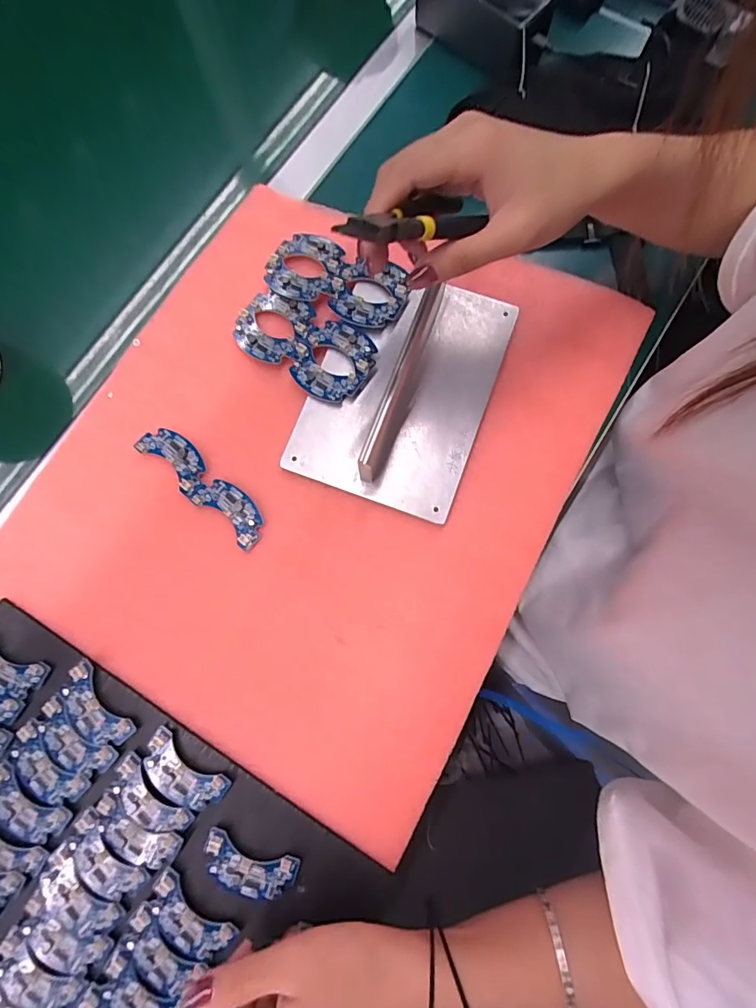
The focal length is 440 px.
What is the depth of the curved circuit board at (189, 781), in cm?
31.6
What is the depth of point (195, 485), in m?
0.35
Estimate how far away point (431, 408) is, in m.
0.36
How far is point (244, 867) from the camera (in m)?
0.30
